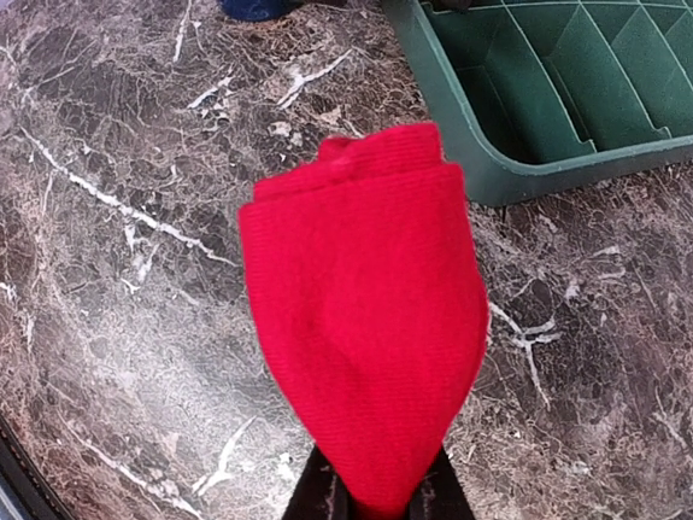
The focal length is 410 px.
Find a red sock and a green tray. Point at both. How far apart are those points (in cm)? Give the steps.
Red sock: pixel (365, 286), depth ~ 5.6 cm
Green tray: pixel (556, 95), depth ~ 19.8 cm
Difference across the image ~ 14.9 cm
Depth difference = 19.8 - 5.6 = 14.2 cm
Straight-line distance = sqrt(difference across the image**2 + depth difference**2) = sqrt(14.9**2 + 14.2**2) = 20.6 cm
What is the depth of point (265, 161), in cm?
26.3
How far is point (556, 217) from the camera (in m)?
0.257
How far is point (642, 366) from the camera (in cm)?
24.5
